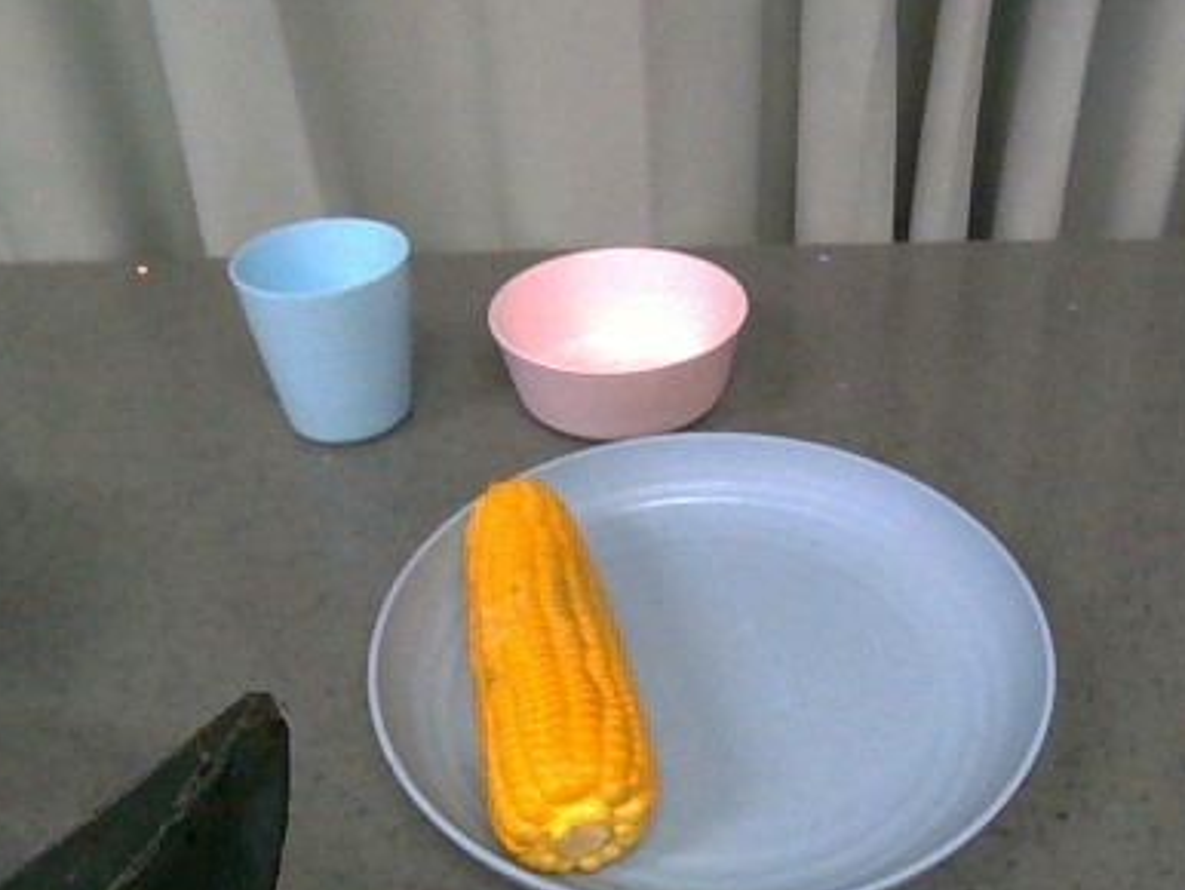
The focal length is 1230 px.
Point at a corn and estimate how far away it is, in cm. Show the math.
Location: (569, 753)
Endpoints: (476, 684), (629, 665)
Apparent size = √((629 − 476)² + (684 − 665)²) = 154 px
Actual size ≈ 4.6 cm
Distance from the camera = focal length × actual size ÷ apparent size = 1230 × 4.6 ÷ 154 = 36.7 cm
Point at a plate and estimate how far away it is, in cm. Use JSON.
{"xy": [833, 633], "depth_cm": 43.1}
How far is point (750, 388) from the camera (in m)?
0.58
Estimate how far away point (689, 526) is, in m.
0.48
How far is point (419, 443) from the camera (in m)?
0.54
